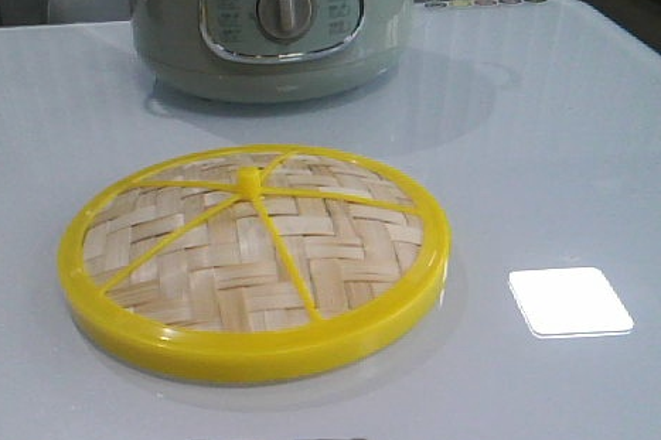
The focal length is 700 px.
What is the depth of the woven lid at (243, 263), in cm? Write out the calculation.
Actual size ≈ 20.8 cm
Edge pixels: (60, 263), (445, 263)
Size in the image = 445 - 60 = 385 px
Distance = focal length · actual size / size in the image = 700 · 20.8 / 385 = 37.8 cm
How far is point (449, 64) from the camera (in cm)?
65.1
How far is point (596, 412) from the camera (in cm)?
30.5
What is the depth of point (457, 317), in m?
0.362
